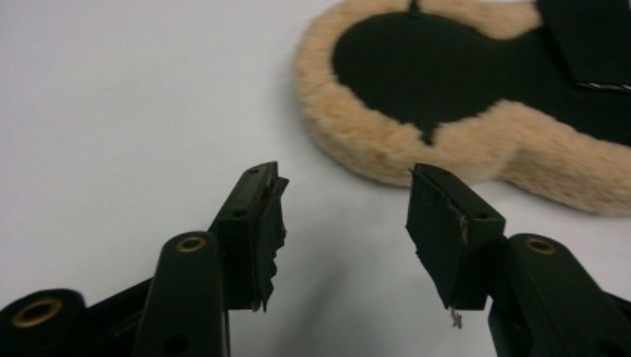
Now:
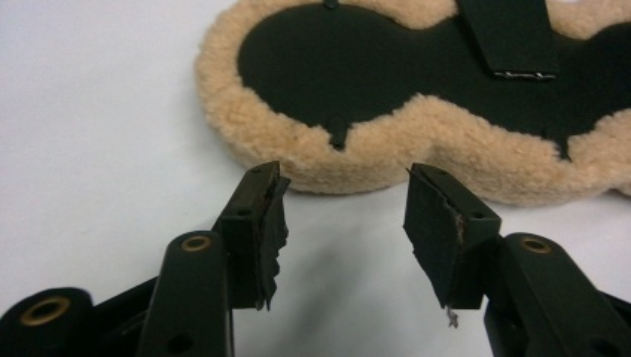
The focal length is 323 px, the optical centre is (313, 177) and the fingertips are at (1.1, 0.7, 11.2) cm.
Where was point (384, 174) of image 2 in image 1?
[467, 172]
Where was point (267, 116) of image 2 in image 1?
[363, 112]
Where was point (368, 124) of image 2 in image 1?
[456, 124]
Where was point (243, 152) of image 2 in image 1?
[337, 143]
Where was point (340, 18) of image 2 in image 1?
[424, 27]
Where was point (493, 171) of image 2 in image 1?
[578, 177]
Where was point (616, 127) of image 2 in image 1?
out of view
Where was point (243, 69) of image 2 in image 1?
[338, 68]
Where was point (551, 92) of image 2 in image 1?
out of view
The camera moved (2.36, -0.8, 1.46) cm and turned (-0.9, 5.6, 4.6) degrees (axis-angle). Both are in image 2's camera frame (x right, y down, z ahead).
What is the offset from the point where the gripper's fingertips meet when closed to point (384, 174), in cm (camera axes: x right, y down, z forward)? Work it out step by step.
Same point in image 1: (467, 172)
Lens distortion: small
Without the rotation = (467, 172) rotated by (0.9, -5.6, -4.6) degrees = (429, 157)
Parallax in x = 429 - 384 = 45 px
Pixels from centre = 429 - 313 = 116 px
Depth = (focal length * move right - pixels from centre * move ahead) / parallax = (323 * 2.36 - 116 * 1.46) / 45 = (762.28 - 169.36) / 45 = 592.92 / 45 = 13.2 cm
Right of the camera = (x - centre x) * depth / focal length = (384 - 313) * 13.2 / 323 = 2.9 cm
Down from the camera = (y - centre y) * depth / focal length = (174 - 177) * 13.2 / 323 = -0.1 cm
From the fingertips = (right, down, depth) - fingertips = (2.9, -0.1, 13.2) - (1.1, 0.7, 11.2) = (1.8, -0.8, 2.0) cm
Is that point where the fingertips would close? no
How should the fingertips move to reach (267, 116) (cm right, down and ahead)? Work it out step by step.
Same point in image 1: (363, 112)
Lens distortion: small
Without the rotation = (363, 112) rotated by (0.9, -5.6, -4.6) degrees = (326, 105)
Parallax in x = 326 - 267 = 59 px
Pixels from centre = 326 - 313 = 13 px
Depth = (focal length * move right - pixels from centre * move ahead) / parallax = (323 * 2.36 - 13 * 1.46) / 59 = (762.28 - 18.98) / 59 = 743.3 / 59 = 12.6 cm
Right of the camera = (x - centre x) * depth / focal length = (267 - 313) * 12.6 / 323 = -1.8 cm
Down from the camera = (y - centre y) * depth / focal length = (116 - 177) * 12.6 / 323 = -2.4 cm
From the fingertips = (right, down, depth) - fingertips = (-1.8, -2.4, 12.6) - (1.1, 0.7, 11.2) = (-2.9, -3.1, 1.4) cm
Is that point where the fingertips would close? no
